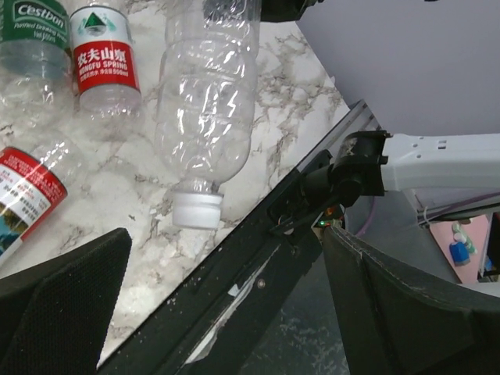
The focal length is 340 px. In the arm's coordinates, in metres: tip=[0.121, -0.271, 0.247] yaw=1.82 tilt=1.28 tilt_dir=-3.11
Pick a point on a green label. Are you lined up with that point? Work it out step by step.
Green label: pixel (33, 19)
Going straight down, the gripper lands at: (92, 276)
Gap right in the image ≈ -0.094 m
Gap up in the image ≈ 0.217 m
Image right, in the arm's axes = (cos(yaw), sin(yaw)) = (cos(1.82), sin(1.82)) = (-0.247, 0.969)
Image up, in the arm's axes = (-sin(yaw), cos(yaw)) = (-0.969, -0.247)
Move = gap right × image right + gap up × image up = -0.094 × (-0.247, 0.969) + 0.217 × (-0.969, -0.247) = (-0.187, -0.145) m
Target = tip + move = (0.121, -0.271) + (-0.187, -0.145) = (-0.066, -0.416) m
Distance to move = √((-0.187)² + (-0.145)²) = 0.237 m
Lined up (within 0.02 m)? 0.237 ≥ 0.02, so no
